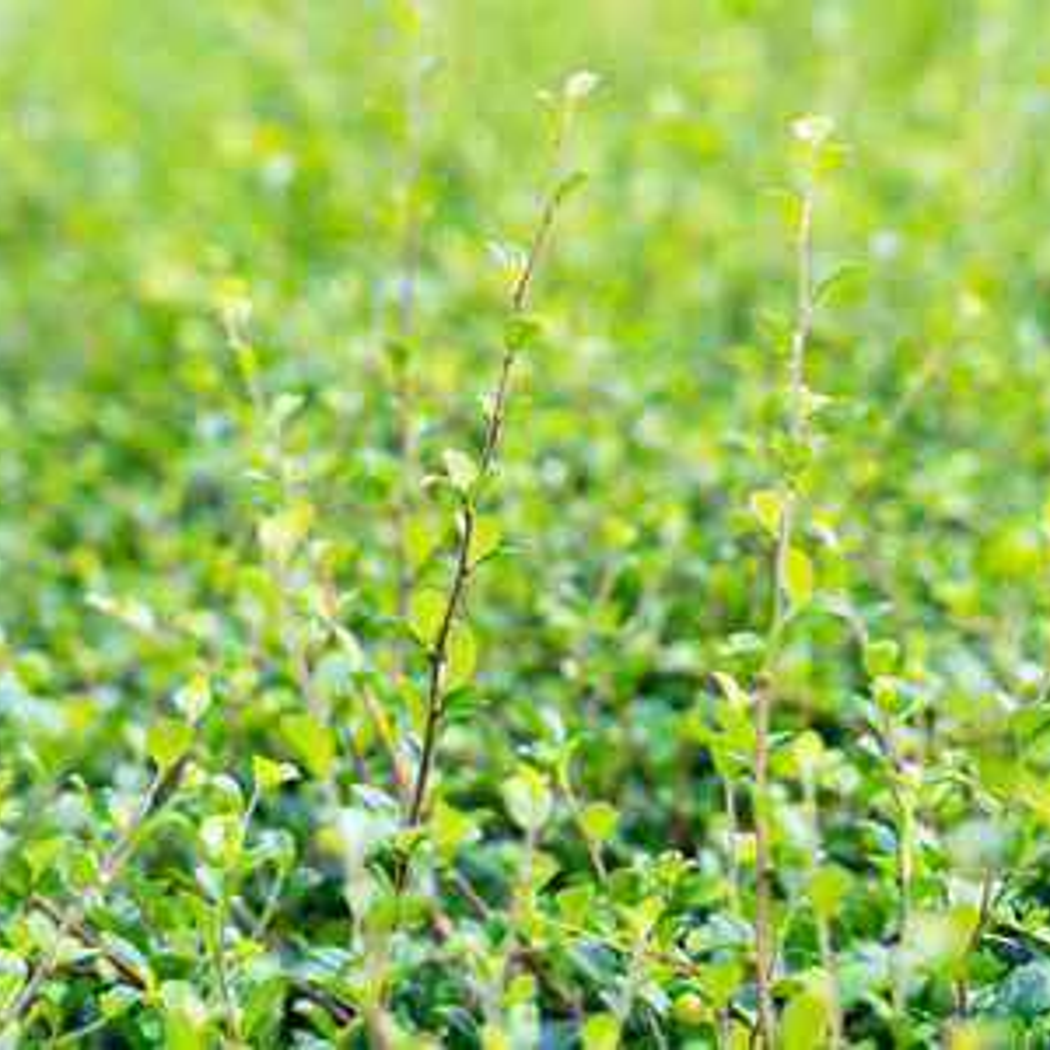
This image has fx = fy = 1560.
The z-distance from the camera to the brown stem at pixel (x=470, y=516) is 47 centimetres.
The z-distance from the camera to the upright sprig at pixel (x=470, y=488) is 46 centimetres.
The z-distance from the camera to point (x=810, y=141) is 51 centimetres.
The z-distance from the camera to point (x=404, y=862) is 48 centimetres.
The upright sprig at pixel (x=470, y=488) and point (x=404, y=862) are 12 centimetres apart.
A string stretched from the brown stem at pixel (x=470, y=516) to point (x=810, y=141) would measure 17 centimetres.
